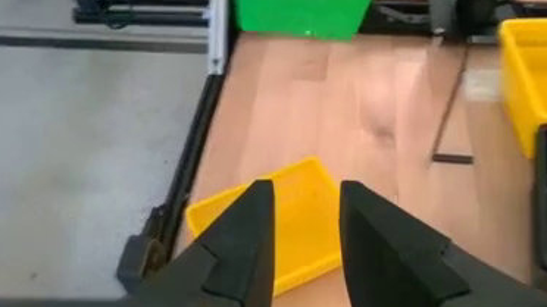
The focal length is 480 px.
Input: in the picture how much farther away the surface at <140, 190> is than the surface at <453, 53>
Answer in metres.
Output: 0.92m
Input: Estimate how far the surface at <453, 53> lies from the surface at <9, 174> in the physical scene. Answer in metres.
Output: 1.60m
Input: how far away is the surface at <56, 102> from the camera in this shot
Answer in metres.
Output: 1.94m
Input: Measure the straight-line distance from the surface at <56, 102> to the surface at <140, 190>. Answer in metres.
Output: 0.65m
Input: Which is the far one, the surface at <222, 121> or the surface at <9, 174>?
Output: The surface at <9, 174>
